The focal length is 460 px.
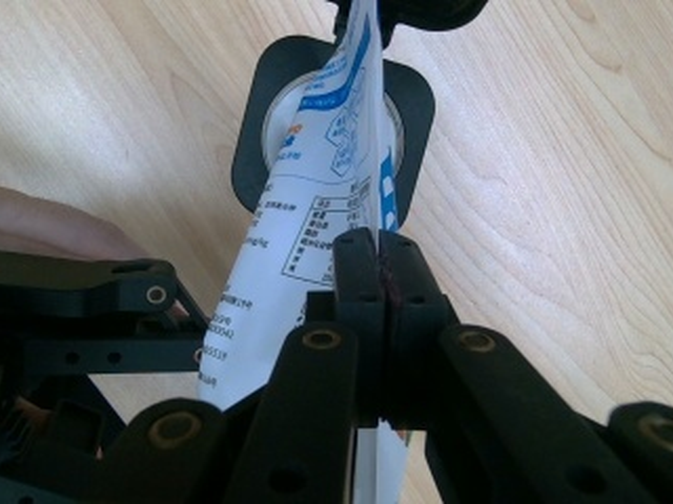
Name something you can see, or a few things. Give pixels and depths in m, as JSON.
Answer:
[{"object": "black-rimmed cup", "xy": [257, 116], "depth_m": 0.179}]

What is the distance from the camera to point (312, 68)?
0.582 ft

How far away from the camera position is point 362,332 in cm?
8.0

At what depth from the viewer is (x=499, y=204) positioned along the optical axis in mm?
275

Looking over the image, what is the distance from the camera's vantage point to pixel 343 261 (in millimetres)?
93

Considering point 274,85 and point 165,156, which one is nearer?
point 274,85

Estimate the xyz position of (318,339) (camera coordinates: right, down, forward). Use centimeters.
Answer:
(-0.3, 1.4, 7.4)

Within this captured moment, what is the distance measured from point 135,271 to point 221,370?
1.40 inches

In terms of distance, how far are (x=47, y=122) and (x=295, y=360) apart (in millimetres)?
252

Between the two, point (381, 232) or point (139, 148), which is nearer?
point (381, 232)

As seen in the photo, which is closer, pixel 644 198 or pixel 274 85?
pixel 274 85

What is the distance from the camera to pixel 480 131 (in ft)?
0.884

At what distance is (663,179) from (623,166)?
2.8 cm

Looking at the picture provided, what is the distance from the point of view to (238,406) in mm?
67

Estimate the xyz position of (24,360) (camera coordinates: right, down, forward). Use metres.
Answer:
(-0.081, 0.028, 0.117)

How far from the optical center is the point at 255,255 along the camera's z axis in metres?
0.133

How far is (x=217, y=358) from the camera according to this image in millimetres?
127

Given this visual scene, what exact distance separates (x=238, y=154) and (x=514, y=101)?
0.177 metres
